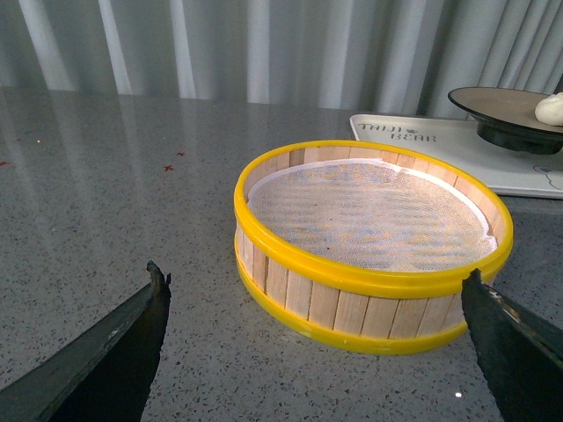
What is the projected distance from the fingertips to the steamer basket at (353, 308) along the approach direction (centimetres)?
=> Approximately 8.0 centimeters
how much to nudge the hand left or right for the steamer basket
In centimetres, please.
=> 3.5 centimeters right
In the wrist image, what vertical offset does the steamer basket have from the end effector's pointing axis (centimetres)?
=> 8.7 centimeters down
